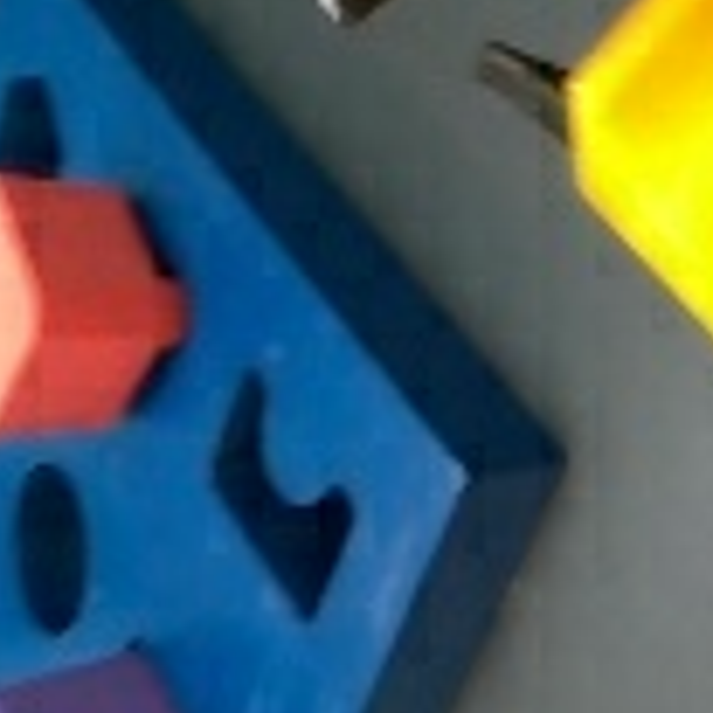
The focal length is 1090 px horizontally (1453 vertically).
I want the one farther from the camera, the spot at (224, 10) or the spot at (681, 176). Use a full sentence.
For the spot at (224, 10) versus the spot at (681, 176), the deeper object is the spot at (224, 10).
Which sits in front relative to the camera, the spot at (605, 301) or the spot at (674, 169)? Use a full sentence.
Of the spot at (605, 301) and the spot at (674, 169), nearest the camera position is the spot at (674, 169).
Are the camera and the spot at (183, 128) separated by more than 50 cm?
no
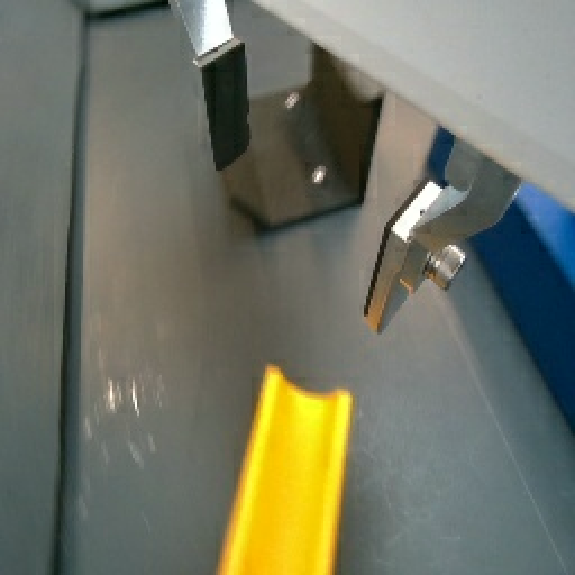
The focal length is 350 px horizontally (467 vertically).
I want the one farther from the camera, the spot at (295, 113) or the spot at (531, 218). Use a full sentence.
For the spot at (295, 113) versus the spot at (531, 218), the deeper object is the spot at (295, 113).
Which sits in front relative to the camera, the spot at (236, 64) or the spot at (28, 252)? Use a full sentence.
Of the spot at (236, 64) and the spot at (28, 252), nearest the camera position is the spot at (236, 64).
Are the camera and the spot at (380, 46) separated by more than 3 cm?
yes
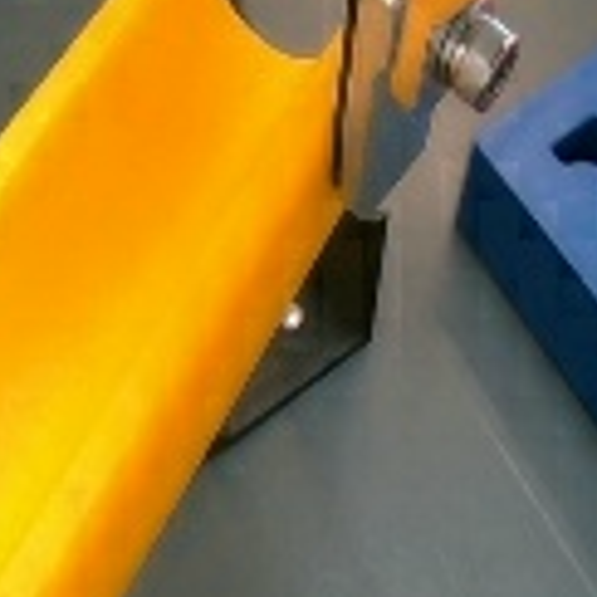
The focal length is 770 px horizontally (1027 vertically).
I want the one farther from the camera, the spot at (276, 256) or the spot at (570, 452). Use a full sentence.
For the spot at (276, 256) versus the spot at (570, 452), the deeper object is the spot at (570, 452).
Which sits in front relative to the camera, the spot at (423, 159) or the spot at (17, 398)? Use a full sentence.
Of the spot at (423, 159) and the spot at (17, 398), nearest the camera position is the spot at (17, 398).
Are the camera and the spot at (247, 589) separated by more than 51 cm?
no
